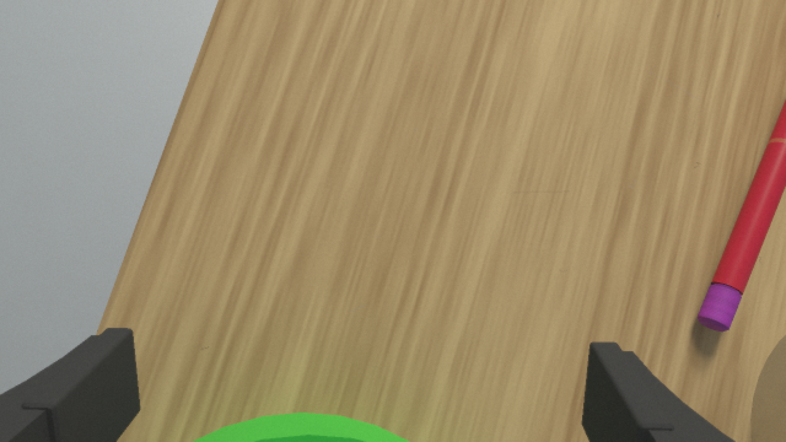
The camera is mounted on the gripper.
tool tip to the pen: 120 millimeters
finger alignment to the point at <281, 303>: 22 millimeters to the left, 2 millimeters up
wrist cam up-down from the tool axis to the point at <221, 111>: 48 millimeters up
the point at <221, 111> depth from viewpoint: 161 millimeters
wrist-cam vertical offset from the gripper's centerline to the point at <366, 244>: 15 millimeters up
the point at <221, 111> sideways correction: 38 millimeters to the left
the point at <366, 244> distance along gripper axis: 42 millimeters
